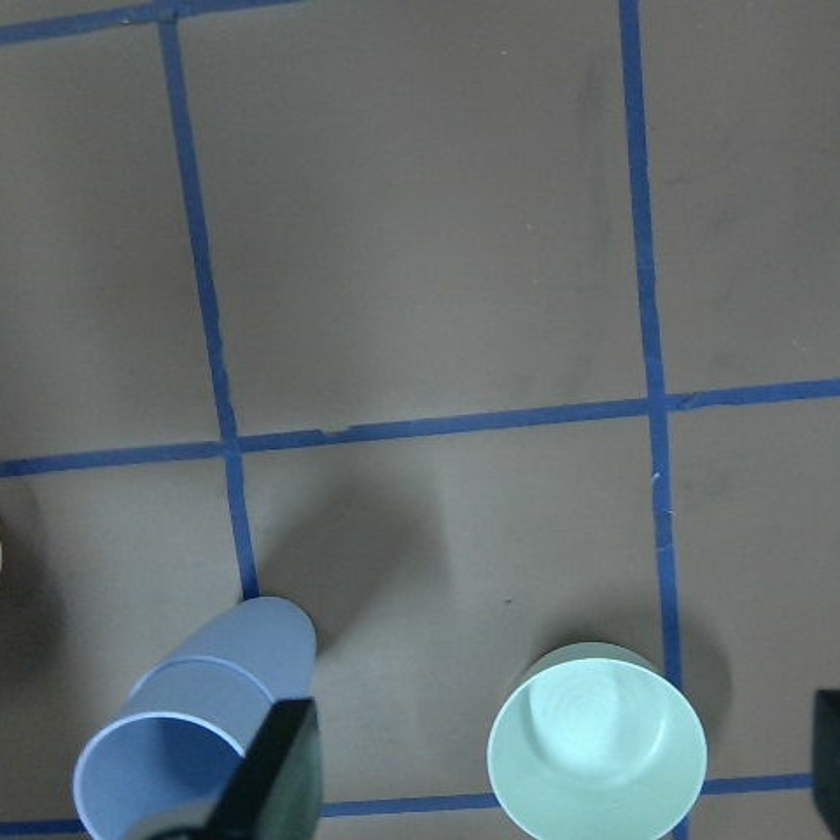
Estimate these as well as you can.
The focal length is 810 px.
Prompt: What horizontal-and-vertical displacement aligns the gripper with the cup @ (x=595, y=753)? Report lengths in inches. Answer in JSON. Use signs: + is left and down.
Response: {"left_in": -1.7, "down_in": 6.8}

Prompt: I need the approach-axis distance from the fingertips to the cup @ (x=595, y=753). Report lengths in inches. Answer in JSON.
Response: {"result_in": 12.3}

